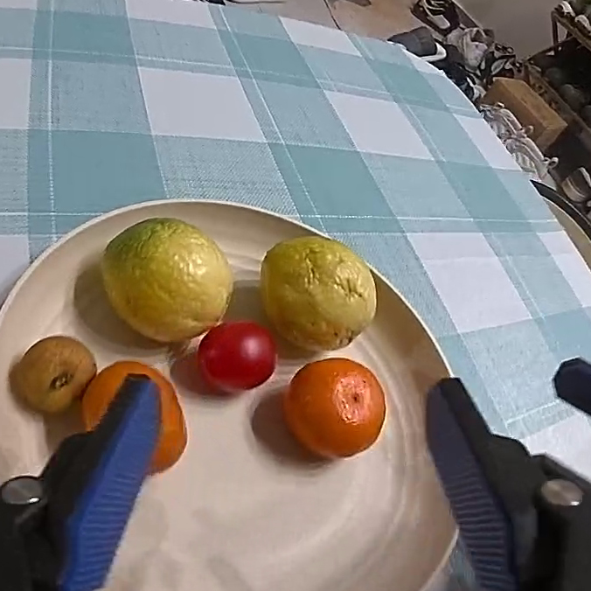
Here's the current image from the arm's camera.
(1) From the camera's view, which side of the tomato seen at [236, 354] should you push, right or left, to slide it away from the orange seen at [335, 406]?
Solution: right
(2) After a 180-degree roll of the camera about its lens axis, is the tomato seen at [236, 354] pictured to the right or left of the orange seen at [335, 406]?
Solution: right
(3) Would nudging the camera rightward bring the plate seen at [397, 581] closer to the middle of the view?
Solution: yes
